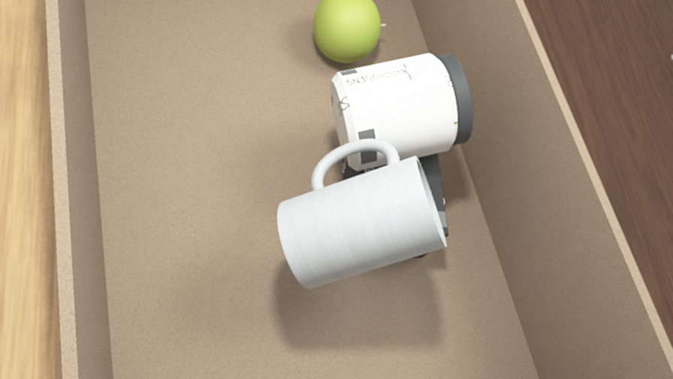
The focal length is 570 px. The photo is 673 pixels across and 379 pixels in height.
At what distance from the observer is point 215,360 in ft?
1.634

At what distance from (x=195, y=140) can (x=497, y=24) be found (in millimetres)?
319

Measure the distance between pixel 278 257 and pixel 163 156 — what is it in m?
0.152

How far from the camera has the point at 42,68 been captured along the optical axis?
57.8cm

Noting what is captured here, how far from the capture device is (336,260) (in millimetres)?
414

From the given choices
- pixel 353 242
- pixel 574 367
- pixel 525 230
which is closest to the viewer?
pixel 353 242

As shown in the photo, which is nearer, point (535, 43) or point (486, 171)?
point (535, 43)

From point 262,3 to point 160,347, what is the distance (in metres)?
0.401

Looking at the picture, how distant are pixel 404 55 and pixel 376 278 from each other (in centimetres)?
28.1

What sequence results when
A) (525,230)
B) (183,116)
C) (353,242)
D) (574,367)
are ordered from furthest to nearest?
(183,116), (525,230), (574,367), (353,242)

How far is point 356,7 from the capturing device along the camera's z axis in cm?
59.7

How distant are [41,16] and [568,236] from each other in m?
0.567

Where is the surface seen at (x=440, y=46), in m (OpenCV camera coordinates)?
(0.121, -0.166, 0.667)

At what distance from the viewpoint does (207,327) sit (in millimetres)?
508

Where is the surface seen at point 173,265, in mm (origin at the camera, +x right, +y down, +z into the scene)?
(-149, 69, 524)

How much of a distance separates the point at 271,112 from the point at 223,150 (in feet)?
0.229

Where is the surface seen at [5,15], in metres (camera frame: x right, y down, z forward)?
(-0.343, -0.180, 0.594)

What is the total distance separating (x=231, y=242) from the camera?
0.544 meters

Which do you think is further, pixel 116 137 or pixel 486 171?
pixel 486 171

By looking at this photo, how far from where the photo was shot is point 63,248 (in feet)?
1.137

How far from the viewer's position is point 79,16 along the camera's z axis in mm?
554

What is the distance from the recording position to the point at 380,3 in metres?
0.712
